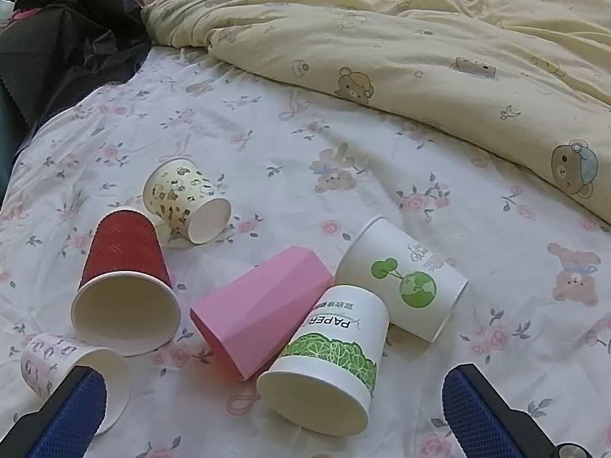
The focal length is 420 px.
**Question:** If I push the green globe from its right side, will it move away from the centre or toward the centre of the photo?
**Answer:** toward the centre

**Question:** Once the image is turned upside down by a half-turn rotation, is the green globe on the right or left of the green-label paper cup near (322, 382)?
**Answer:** left

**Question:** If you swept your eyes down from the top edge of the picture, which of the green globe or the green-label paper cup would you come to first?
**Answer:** the green globe

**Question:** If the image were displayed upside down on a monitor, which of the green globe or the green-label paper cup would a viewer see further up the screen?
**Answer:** the green-label paper cup

